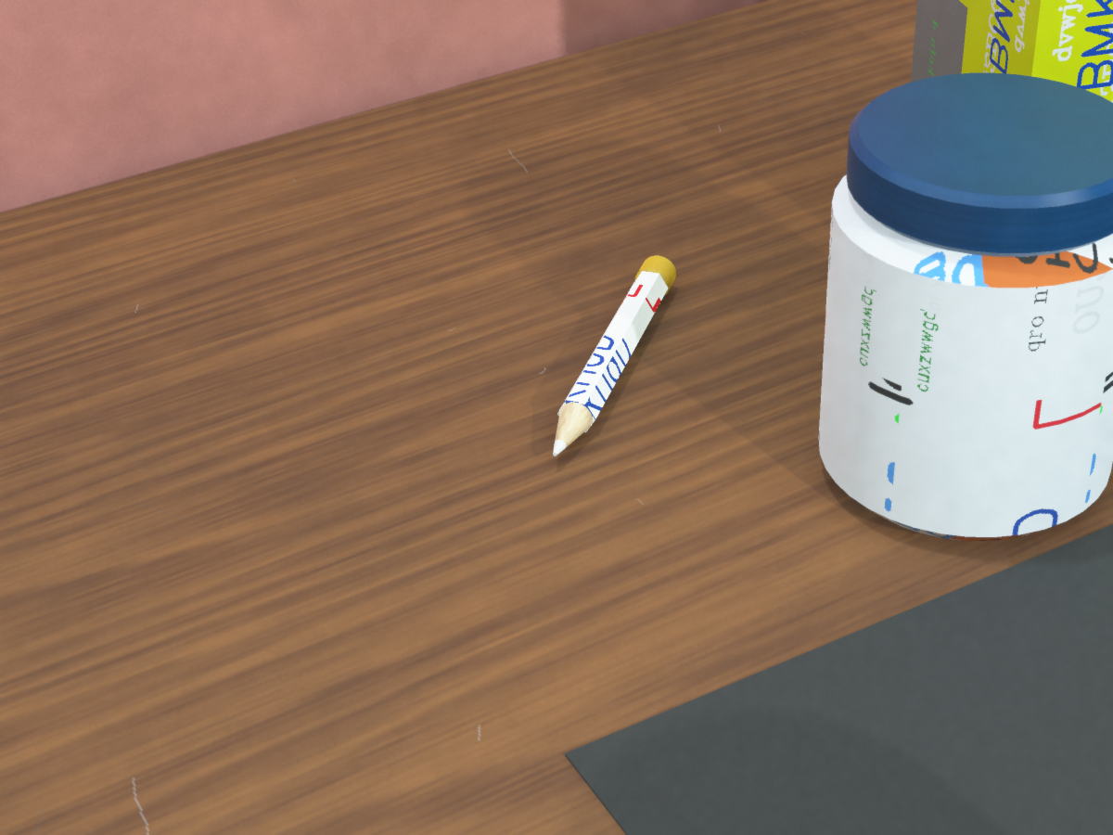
How far does the pencil @ [613, 351] sit from the jar @ [972, 306]? In cm, please. Answer: The Euclidean distance from the jar @ [972, 306] to the pencil @ [613, 351] measures 13 centimetres.
Work out how far the jar @ [972, 306] is from the camera's viewpoint. In cm, please. Answer: From where the picture was taken, the jar @ [972, 306] is about 40 centimetres away.
depth from camera for the pencil @ [613, 351]
In cm, please. Answer: The photo places the pencil @ [613, 351] at a depth of 50 centimetres.
Depth estimate for point [946, 432], please. In cm, please. Answer: In camera coordinates, point [946, 432] has a depth of 42 centimetres.
